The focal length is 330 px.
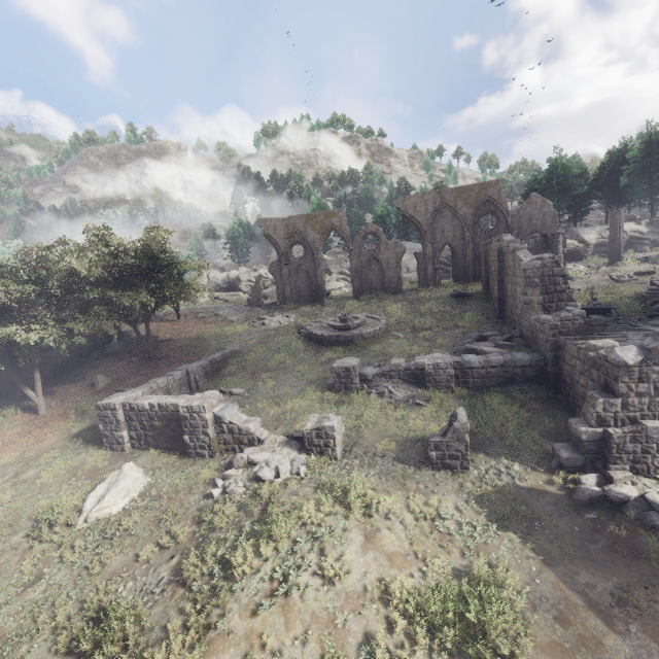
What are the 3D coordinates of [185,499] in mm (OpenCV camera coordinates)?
(-5224, 6198, 11984)

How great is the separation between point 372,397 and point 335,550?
8125 millimetres

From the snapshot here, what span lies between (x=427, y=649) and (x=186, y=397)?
39.0 feet

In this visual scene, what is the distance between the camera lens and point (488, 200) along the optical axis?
107 ft

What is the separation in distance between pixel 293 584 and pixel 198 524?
4606 mm

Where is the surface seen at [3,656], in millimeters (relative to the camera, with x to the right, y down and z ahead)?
(-7816, 7841, 7902)

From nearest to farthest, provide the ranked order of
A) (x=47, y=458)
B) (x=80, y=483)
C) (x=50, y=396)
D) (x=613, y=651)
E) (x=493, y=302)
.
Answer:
1. (x=613, y=651)
2. (x=80, y=483)
3. (x=47, y=458)
4. (x=50, y=396)
5. (x=493, y=302)

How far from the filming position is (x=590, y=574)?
799 cm

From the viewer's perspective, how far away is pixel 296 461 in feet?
39.9

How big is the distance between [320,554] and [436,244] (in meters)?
32.2

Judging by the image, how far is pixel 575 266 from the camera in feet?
100

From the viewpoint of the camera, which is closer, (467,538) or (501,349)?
(467,538)

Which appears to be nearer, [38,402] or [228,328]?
[38,402]

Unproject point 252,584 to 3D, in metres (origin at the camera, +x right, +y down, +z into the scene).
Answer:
(-1.79, 5.95, 7.70)

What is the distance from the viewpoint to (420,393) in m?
15.6

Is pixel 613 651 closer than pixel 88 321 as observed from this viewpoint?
Yes

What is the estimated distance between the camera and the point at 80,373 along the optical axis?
80.4ft

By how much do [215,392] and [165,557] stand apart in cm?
644

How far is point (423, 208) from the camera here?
34.2 meters

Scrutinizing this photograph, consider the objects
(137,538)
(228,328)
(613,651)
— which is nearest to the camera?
(613,651)

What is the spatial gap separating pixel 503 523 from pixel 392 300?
24.1 meters

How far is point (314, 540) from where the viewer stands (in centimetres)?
889

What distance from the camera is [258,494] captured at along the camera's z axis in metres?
10.9
